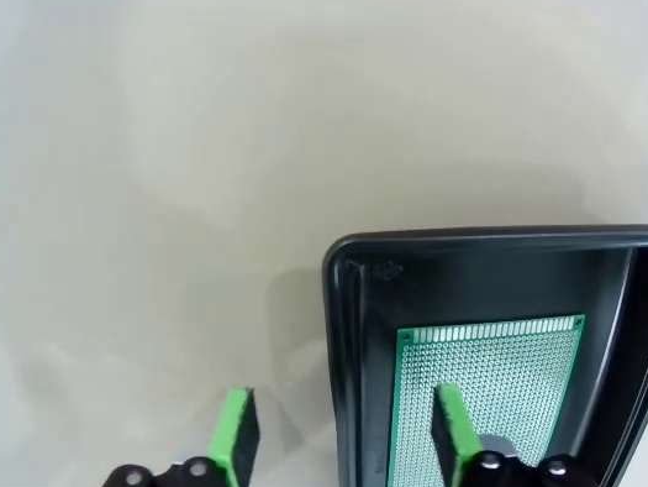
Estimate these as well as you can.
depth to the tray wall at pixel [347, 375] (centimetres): 12.7
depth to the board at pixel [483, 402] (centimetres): 17.1
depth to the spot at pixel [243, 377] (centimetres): 16.4
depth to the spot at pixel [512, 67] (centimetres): 13.1
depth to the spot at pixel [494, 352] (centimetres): 16.4
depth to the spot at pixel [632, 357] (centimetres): 15.2
